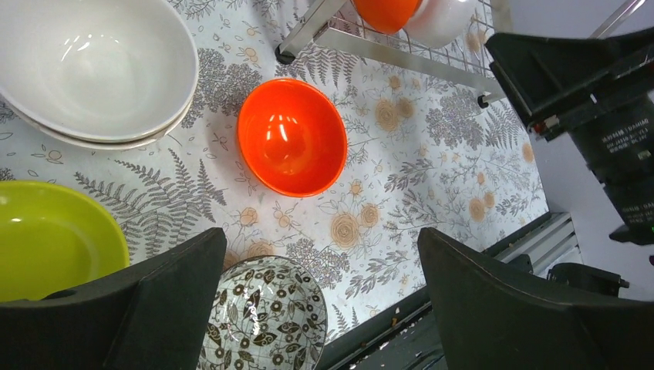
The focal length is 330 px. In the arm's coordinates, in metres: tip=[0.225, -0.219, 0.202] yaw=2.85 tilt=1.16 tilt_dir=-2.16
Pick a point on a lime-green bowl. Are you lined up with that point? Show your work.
Lime-green bowl: at (62, 239)
Going straight down, the gripper lands at: (213, 242)
Offset right in the picture ≈ -0.111 m
Offset up in the picture ≈ -0.001 m
Picture right, in the arm's axes = (cos(yaw), sin(yaw)) = (cos(2.85), sin(2.85)) = (-0.958, 0.287)
Picture up, in the arm's axes = (-sin(yaw), cos(yaw)) = (-0.287, -0.958)
Move = offset right · picture right + offset up · picture up = -0.111 · (-0.958, 0.287) + (-0.001) · (-0.287, -0.958) = (0.107, -0.031) m
Goal = tip + move = (0.225, -0.219) + (0.107, -0.031) = (0.332, -0.250) m
Length of the move = √(0.107² + (-0.031)²) = 0.111 m
Lined up (within 0.02 m)? 0.111 ≥ 0.02, so no
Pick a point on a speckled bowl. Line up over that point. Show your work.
Speckled bowl: at (266, 327)
Going straight down, the gripper lands at: (213, 242)
Offset right in the picture ≈ 0.050 m
Offset up in the picture ≈ -0.078 m
Picture right, in the arm's axes = (cos(yaw), sin(yaw)) = (cos(2.85), sin(2.85)) = (-0.958, 0.287)
Picture up, in the arm's axes = (-sin(yaw), cos(yaw)) = (-0.287, -0.958)
Move = offset right · picture right + offset up · picture up = 0.050 · (-0.958, 0.287) + (-0.078) · (-0.287, -0.958) = (-0.026, 0.089) m
Goal = tip + move = (0.225, -0.219) + (-0.026, 0.089) = (0.199, -0.130) m
Length of the move = √((-0.026)² + 0.089²) = 0.093 m
Lined up already (within 0.02 m)? 0.093 ≥ 0.02, so no
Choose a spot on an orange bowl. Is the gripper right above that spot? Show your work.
Orange bowl: at (291, 135)
Going straight down, the gripper lands at: (213, 242)
Offset right in the picture ≈ 0.064 m
Offset up in the picture ≈ 0.108 m
Picture right, in the arm's axes = (cos(yaw), sin(yaw)) = (cos(2.85), sin(2.85)) = (-0.958, 0.287)
Picture up, in the arm's axes = (-sin(yaw), cos(yaw)) = (-0.287, -0.958)
Move = offset right · picture right + offset up · picture up = 0.064 · (-0.958, 0.287) + 0.108 · (-0.287, -0.958) = (-0.092, -0.085) m
Goal = tip + move = (0.225, -0.219) + (-0.092, -0.085) = (0.133, -0.304) m
Length of the move = √((-0.092)² + (-0.085)²) = 0.125 m
Lined up (within 0.02 m)? 0.125 ≥ 0.02, so no
